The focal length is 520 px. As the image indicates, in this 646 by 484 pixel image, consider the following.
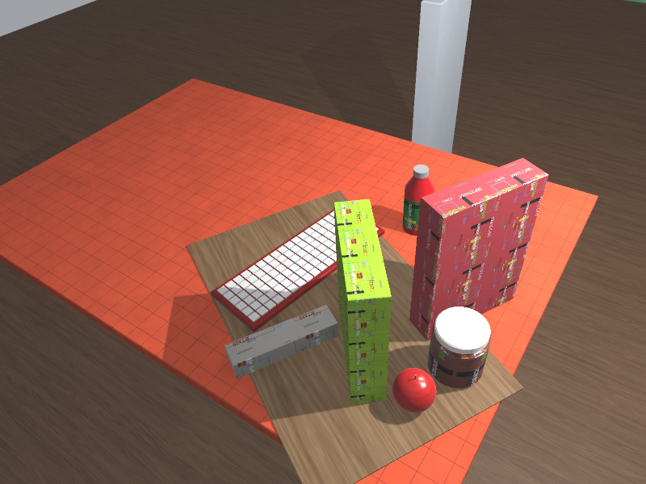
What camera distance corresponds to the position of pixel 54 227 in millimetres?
1194

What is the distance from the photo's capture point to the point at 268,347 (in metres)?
0.87

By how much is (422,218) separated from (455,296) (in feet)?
0.56

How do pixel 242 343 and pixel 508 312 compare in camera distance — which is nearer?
pixel 242 343

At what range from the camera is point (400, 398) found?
0.78 m

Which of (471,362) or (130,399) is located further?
(130,399)

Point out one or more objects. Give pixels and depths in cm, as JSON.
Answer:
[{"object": "box", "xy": [474, 241], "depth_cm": 78.7}, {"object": "bottle", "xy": [413, 198], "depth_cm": 104.5}, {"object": "jar", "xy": [459, 347], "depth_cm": 76.6}]

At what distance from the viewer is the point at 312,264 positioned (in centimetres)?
103.4

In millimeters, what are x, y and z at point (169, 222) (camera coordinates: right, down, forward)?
(-347, -45, 1187)

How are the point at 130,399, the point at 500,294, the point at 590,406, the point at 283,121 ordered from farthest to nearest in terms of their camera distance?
the point at 130,399
the point at 590,406
the point at 283,121
the point at 500,294

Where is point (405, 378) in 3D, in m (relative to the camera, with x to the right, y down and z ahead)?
(0.124, 0.205, 0.783)

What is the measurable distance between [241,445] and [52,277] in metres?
0.84

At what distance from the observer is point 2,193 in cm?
130.7

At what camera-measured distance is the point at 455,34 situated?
196.3 cm

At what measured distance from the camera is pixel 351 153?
1.35 m

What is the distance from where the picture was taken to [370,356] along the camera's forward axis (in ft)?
2.43

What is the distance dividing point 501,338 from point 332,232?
397 mm

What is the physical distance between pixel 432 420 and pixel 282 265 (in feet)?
1.35
